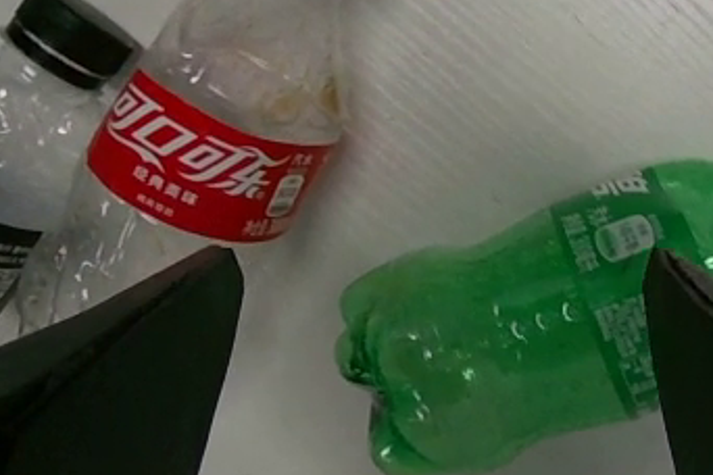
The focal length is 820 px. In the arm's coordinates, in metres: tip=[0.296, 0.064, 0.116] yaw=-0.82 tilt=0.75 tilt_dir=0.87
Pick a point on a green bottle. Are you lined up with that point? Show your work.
Green bottle: at (497, 346)
Where the gripper would land if lowered straight down: (495, 180)
Gap right in the image: about 0.006 m
Gap up in the image: about -0.033 m
Image right, in the arm's axes = (cos(yaw), sin(yaw)) = (cos(-0.82), sin(-0.82)) = (0.682, -0.731)
Image up, in the arm's axes = (-sin(yaw), cos(yaw)) = (0.731, 0.682)
Move = gap right * image right + gap up * image up = 0.006 * (0.682, -0.731) + (-0.033) * (0.731, 0.682) = (-0.020, -0.027) m
Target = tip + move = (0.296, 0.064) + (-0.020, -0.027) = (0.276, 0.037) m
Distance to move = sqrt((-0.020)^2 + (-0.027)^2) = 0.034 m
Lined up (within 0.02 m)? 0.034 >= 0.02, so no
